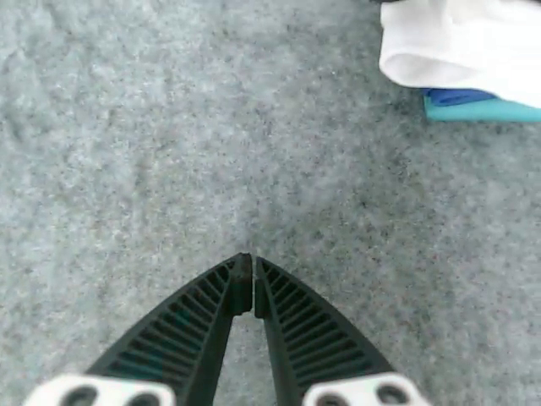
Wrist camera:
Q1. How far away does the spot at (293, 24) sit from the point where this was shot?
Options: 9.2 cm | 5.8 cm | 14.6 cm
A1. 14.6 cm

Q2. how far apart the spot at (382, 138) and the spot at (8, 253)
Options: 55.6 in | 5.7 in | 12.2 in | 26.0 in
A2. 5.7 in

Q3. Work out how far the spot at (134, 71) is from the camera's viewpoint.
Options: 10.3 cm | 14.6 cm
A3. 14.6 cm

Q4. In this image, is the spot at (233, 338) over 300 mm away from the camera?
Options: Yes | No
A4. No

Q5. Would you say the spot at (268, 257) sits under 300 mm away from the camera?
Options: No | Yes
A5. Yes

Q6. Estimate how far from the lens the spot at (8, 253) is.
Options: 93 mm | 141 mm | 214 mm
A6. 141 mm

